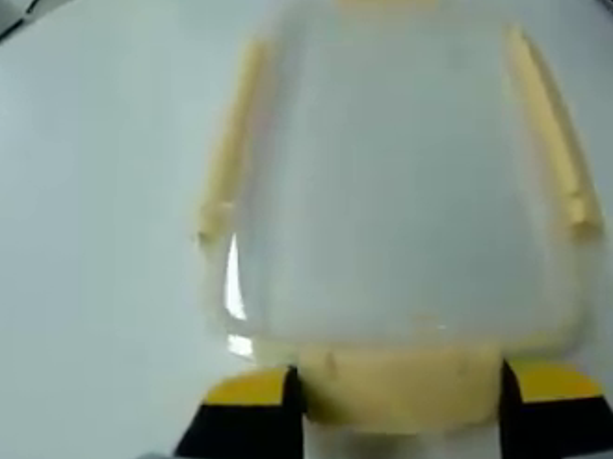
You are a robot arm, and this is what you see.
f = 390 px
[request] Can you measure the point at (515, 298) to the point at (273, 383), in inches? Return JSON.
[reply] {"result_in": 3.5}
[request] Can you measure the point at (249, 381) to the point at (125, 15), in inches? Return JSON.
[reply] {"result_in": 13.1}
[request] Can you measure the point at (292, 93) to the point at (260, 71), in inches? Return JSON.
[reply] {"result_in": 1.1}
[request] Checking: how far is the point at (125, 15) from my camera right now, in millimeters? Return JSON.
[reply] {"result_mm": 290}
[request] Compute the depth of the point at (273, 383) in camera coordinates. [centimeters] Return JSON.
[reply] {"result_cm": 10.1}
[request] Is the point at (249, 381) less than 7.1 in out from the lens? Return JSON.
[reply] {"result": true}
